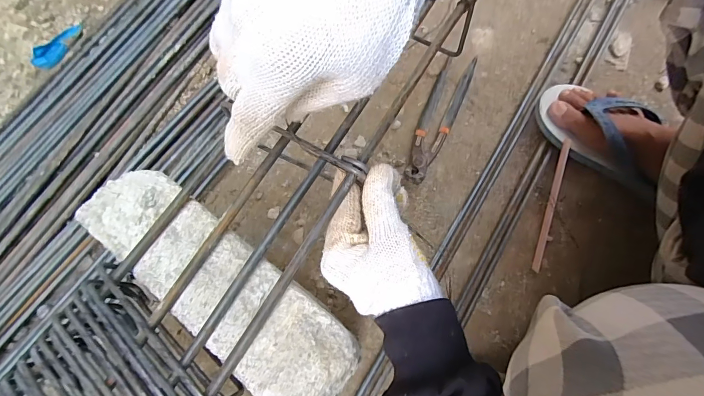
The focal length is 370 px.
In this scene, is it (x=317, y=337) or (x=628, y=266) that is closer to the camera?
(x=317, y=337)

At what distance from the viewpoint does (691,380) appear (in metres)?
0.10

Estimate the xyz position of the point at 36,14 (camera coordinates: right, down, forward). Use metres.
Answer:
(-0.557, -0.323, 0.657)

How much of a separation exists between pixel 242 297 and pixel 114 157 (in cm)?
39.5

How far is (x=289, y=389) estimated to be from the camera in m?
0.26

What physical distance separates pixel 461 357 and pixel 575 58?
524 millimetres

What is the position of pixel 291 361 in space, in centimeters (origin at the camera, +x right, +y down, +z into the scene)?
(-4.3, 11.6, 26.4)

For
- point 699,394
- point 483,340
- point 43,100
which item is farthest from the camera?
point 43,100

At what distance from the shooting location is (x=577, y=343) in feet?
0.46

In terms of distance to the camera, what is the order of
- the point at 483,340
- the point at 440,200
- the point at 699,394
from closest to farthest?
the point at 699,394
the point at 483,340
the point at 440,200

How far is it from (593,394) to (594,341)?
0.089 ft

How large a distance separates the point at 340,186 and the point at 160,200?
0.15 m

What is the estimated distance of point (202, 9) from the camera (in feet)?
1.99

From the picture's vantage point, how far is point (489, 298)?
46.4 cm

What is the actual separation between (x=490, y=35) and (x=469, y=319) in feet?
1.42

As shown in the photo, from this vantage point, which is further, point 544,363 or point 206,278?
point 206,278

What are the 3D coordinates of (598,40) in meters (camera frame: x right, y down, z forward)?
(0.379, -0.242, 0.573)

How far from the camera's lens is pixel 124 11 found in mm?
634

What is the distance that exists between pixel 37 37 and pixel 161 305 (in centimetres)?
63.1

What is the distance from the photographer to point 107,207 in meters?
0.31

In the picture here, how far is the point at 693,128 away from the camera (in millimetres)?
304

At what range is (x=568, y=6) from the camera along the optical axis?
0.60 m

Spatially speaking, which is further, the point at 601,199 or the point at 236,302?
the point at 601,199
